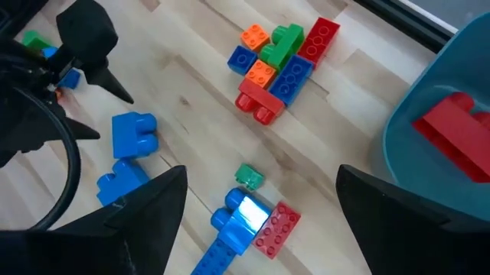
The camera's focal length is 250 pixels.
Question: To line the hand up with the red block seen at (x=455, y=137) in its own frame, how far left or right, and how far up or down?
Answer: 21.9 cm right / 4.1 cm down

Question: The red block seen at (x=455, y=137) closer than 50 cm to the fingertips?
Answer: yep

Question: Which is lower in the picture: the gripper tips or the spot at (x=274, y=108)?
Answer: the gripper tips

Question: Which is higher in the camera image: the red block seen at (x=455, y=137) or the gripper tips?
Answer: the red block seen at (x=455, y=137)

